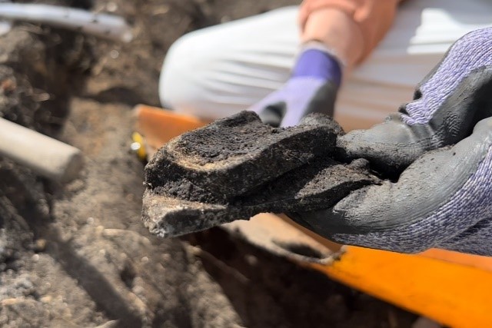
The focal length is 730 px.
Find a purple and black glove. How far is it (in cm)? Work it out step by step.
Position in the image: (303, 90)
Opposite edges: (266, 123), (337, 60)
Span in pixels = √((337 - 266)² + (123 - 60)²) = 95 px
Actual span ≈ 11.0 cm
Distance from the camera = focal length × actual span / span in pixels = 730 × 11.0 / 95 = 84.5 cm
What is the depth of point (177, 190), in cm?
58.6
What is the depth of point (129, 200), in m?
0.954
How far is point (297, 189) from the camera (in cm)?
60.0
